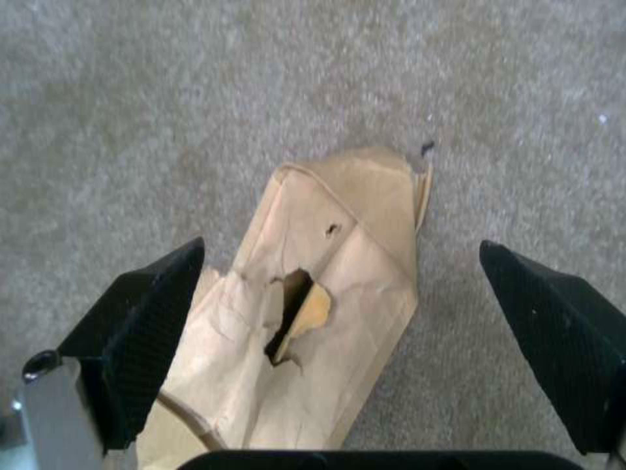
Question: please estimate depth for the spot at (525, 30)
(in mm)
Answer: 251 millimetres

Question: Under 100 millimetres from the camera, the spot at (152, 231)? (Y/N)
Answer: N

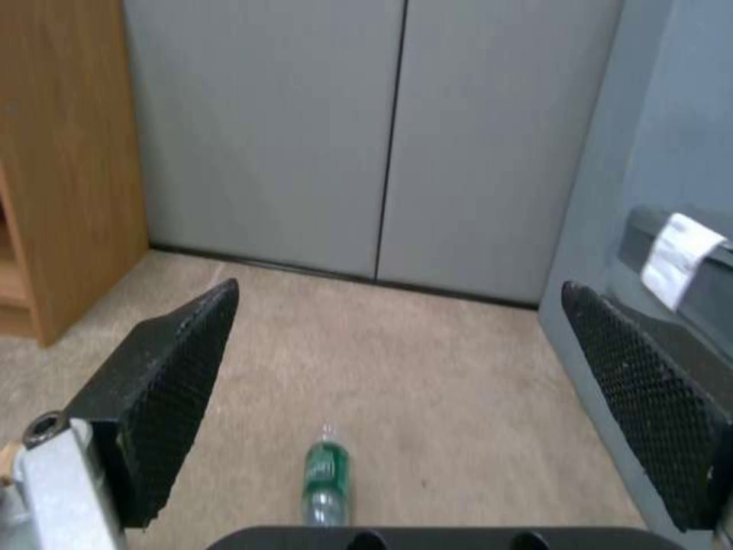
Question: please estimate depth for the spot at (169, 296)
(in mm)
Answer: 616 millimetres

Question: Under 300 millimetres from the camera, the spot at (27, 332)? (Y/N)
Answer: N

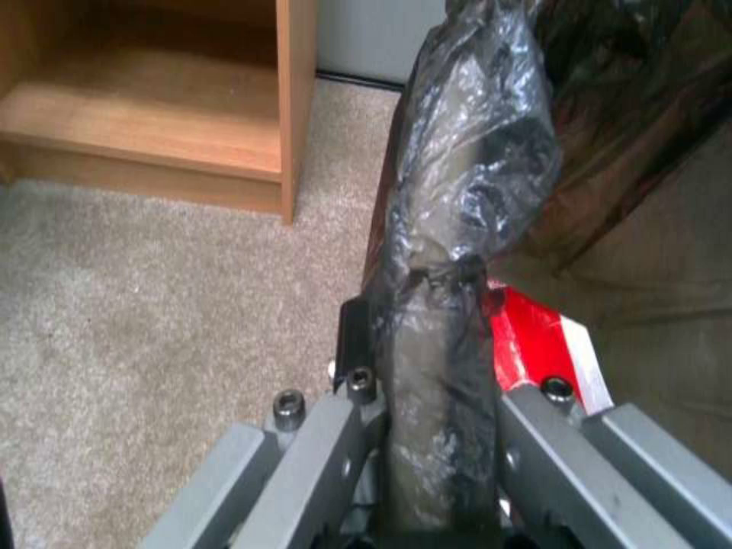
Question: please estimate depth for the spot at (312, 274)
(in mm)
Answer: 502 millimetres

Question: Under 250 millimetres from the camera, the spot at (62, 338)? (Y/N)
Answer: N

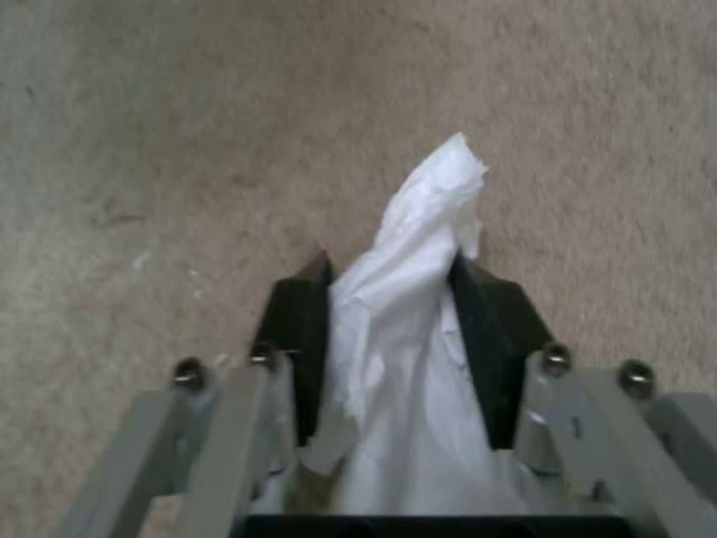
Question: please estimate depth for the spot at (467, 282)
(in mm)
Answer: 120 millimetres

Question: Under 400 millimetres from the camera, the spot at (36, 131)? (Y/N)
Answer: Y

